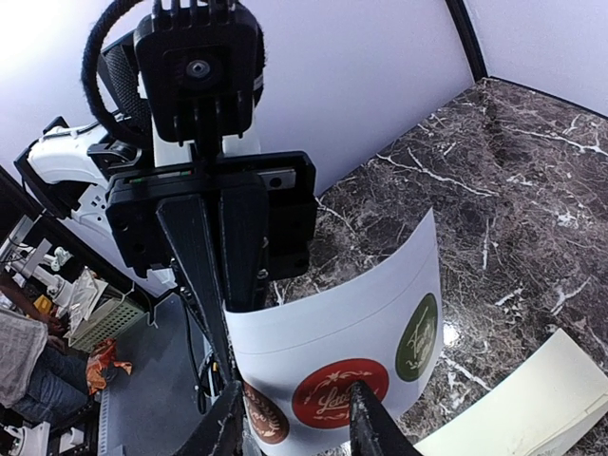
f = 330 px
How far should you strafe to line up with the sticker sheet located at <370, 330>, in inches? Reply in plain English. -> Taken left-right from the claw, the sticker sheet located at <370, 330> is located 0.8 in to the right.
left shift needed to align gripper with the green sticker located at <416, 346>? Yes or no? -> no
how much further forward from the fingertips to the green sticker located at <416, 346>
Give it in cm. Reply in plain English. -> Along the tool axis, the green sticker located at <416, 346> sits beyond the tool tip by 0.9 cm.
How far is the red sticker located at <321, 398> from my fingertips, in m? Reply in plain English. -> The gap between the jaw tips and the red sticker located at <321, 398> is about 0.008 m.
